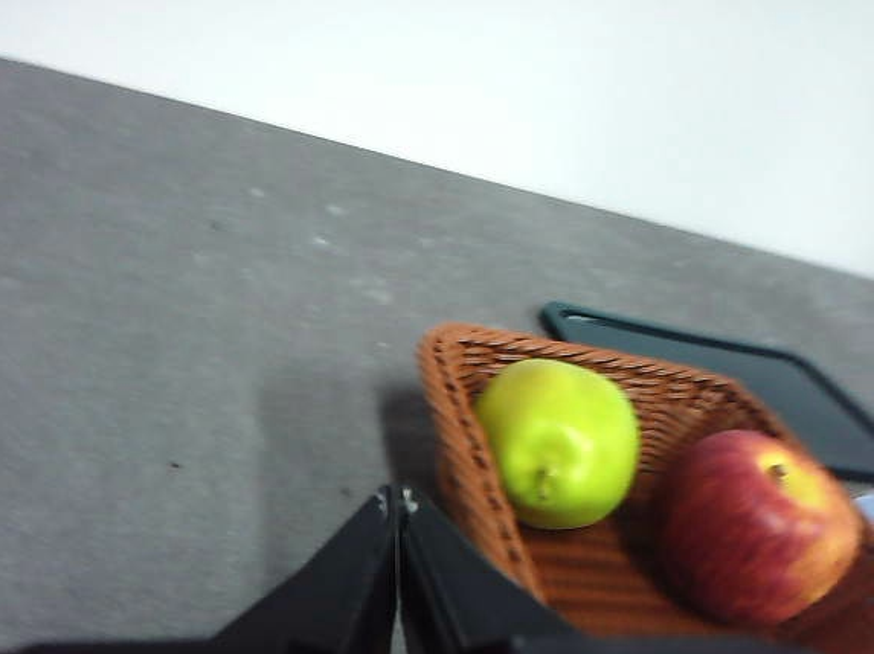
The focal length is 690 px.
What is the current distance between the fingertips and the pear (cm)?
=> Looks like 14 centimeters.
